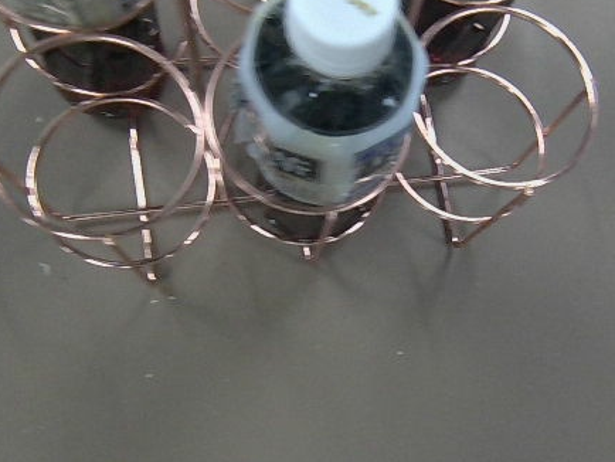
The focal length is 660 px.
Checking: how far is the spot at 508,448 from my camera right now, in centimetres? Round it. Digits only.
37
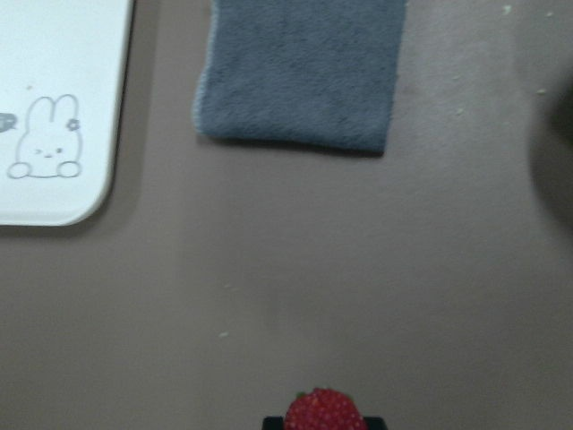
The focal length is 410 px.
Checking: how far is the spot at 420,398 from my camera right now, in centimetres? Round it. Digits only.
22
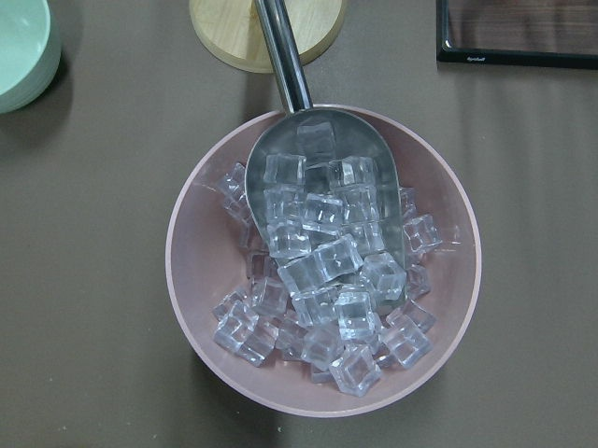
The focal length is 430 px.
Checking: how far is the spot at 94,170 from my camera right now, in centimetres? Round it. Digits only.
39
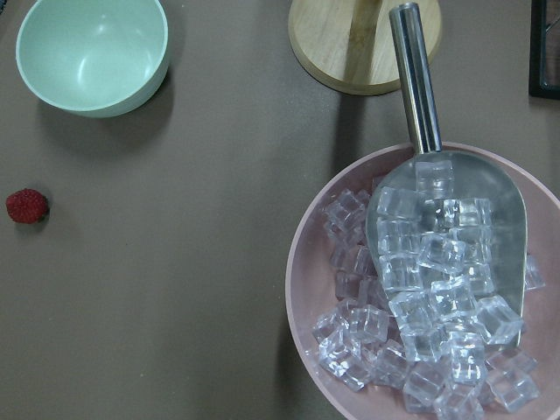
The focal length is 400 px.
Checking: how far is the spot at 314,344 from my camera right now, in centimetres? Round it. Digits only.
29
